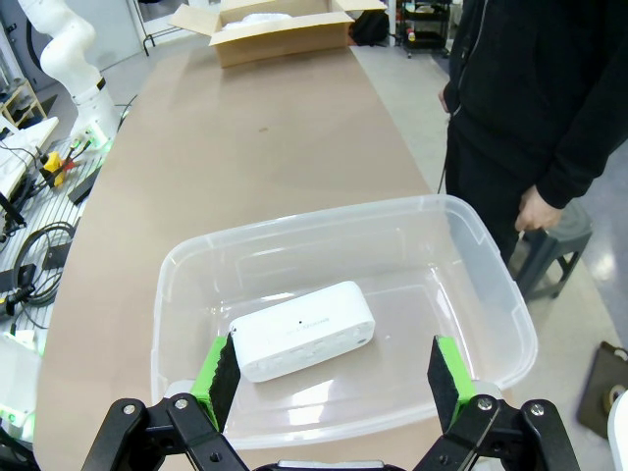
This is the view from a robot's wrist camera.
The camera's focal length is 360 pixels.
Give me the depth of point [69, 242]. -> 70.8 centimetres.
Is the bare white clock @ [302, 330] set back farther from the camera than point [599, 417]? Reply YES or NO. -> NO.
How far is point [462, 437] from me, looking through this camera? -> 7.4 centimetres.
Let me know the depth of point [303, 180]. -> 54.6 centimetres.
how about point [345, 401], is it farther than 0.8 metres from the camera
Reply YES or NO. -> NO.
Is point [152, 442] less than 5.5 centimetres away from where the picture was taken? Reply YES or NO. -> NO.
